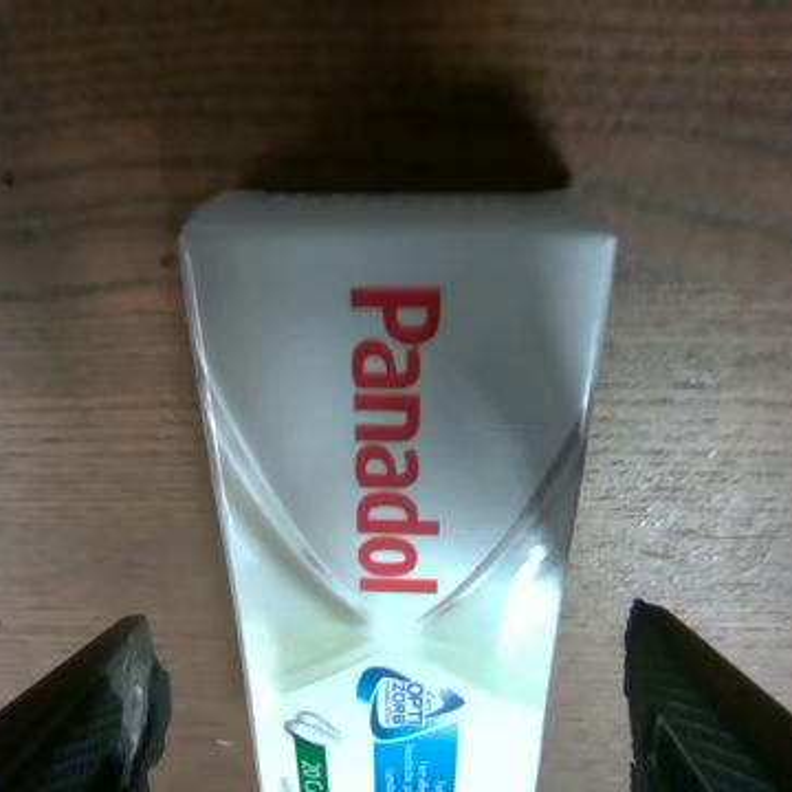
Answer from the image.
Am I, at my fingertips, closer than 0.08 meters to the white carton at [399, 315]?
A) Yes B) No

A

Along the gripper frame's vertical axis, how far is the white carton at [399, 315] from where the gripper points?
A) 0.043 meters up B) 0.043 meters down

A

